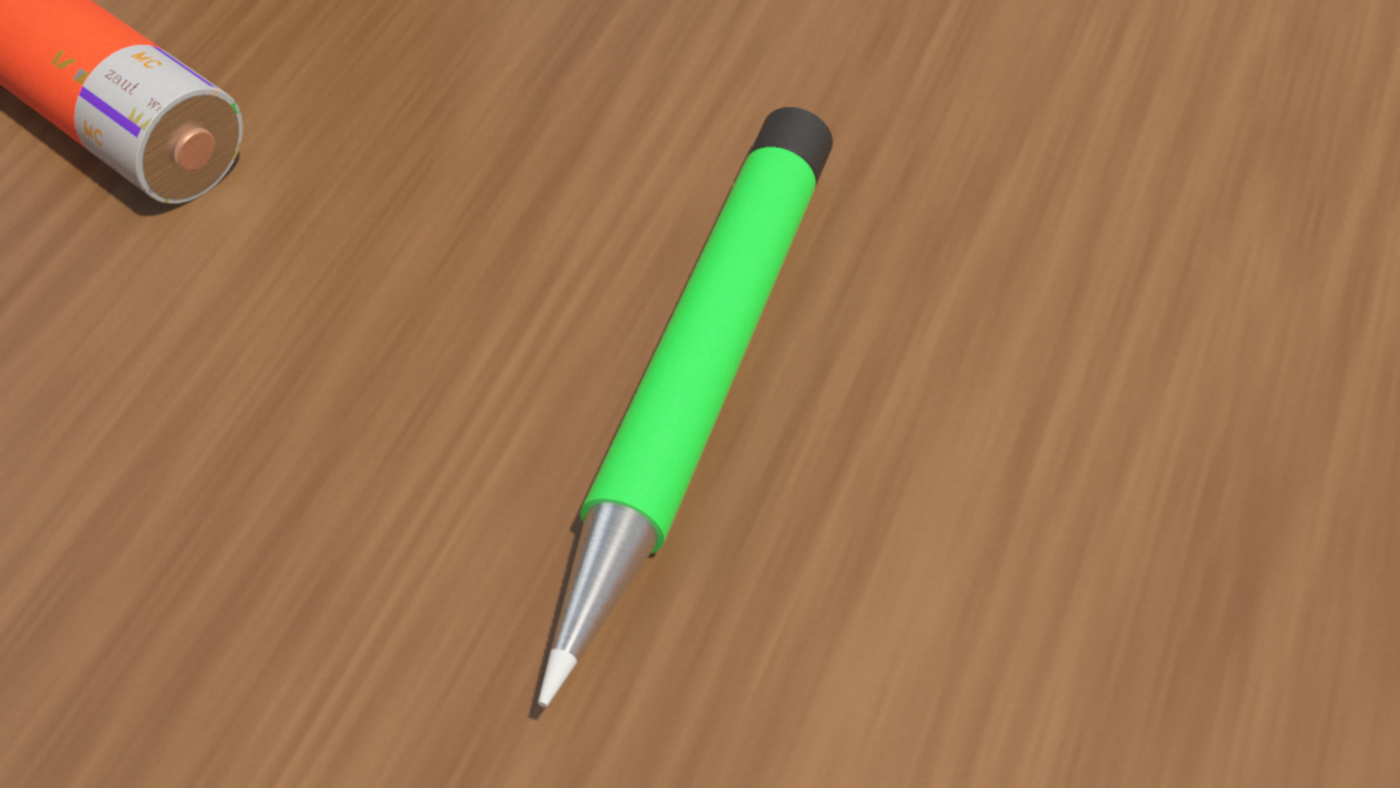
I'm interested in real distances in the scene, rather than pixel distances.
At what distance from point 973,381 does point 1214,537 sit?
43 mm

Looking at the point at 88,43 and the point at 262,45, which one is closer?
the point at 88,43

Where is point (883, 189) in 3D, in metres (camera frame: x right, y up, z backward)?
(0.031, 0.035, -0.279)

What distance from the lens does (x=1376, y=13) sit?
1.017 feet

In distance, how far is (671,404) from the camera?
0.23 metres

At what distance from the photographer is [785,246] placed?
260mm

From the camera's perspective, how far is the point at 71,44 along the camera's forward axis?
0.885ft

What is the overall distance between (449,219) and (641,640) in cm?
8.7

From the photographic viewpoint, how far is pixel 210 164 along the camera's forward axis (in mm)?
274

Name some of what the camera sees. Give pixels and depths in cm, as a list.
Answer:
- marker (688,379): 23.7 cm

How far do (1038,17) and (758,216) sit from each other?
3.38 inches

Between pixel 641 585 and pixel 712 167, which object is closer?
pixel 641 585

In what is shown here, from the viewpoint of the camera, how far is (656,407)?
0.767 ft

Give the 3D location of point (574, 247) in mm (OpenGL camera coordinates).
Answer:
(-21, 24, -270)

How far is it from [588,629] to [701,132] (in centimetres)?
10.6

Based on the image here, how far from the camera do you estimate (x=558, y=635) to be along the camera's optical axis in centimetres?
21.5

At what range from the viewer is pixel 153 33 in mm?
304

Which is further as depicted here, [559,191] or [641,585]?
[559,191]
